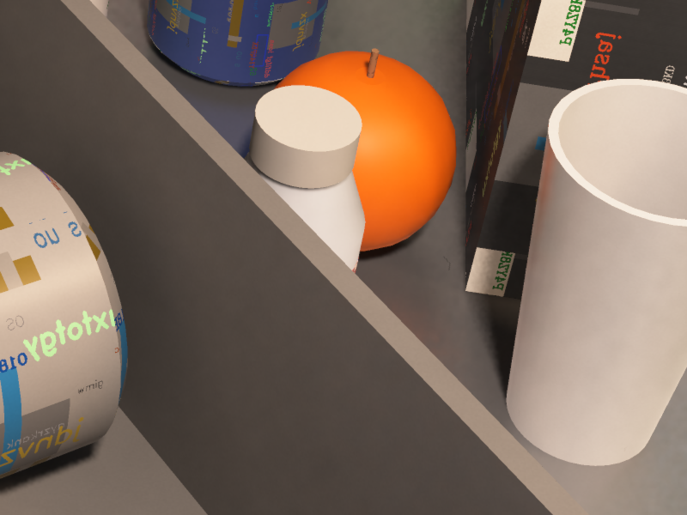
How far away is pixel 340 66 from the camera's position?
0.699 m

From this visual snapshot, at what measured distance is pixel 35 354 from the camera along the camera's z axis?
0.565 metres

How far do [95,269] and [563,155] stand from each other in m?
0.137

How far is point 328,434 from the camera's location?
55.0cm

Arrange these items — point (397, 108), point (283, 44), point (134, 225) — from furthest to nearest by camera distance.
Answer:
point (283, 44) → point (397, 108) → point (134, 225)

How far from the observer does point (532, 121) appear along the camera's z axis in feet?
2.200

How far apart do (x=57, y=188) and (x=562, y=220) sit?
0.144 meters

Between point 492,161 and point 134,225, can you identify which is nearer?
point 134,225

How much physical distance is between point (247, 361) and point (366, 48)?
27.0cm

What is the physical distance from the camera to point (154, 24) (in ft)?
2.575

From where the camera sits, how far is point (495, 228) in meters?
0.700

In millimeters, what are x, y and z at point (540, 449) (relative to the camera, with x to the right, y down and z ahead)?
(62, 60, 667)

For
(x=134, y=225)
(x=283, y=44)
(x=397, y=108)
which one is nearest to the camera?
(x=134, y=225)

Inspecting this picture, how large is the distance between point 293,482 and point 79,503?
0.077 meters

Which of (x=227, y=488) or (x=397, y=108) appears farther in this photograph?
(x=397, y=108)

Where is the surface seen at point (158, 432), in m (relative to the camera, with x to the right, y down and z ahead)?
(-0.055, 0.052, 0.631)

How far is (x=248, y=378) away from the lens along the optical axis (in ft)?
1.891

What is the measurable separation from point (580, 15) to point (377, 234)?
0.105m

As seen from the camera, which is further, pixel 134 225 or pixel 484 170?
pixel 484 170

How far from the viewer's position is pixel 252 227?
0.551m

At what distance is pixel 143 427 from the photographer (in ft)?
2.093

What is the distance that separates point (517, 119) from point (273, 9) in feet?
0.419

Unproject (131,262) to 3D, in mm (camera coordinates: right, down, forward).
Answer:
(-61, 1, 613)
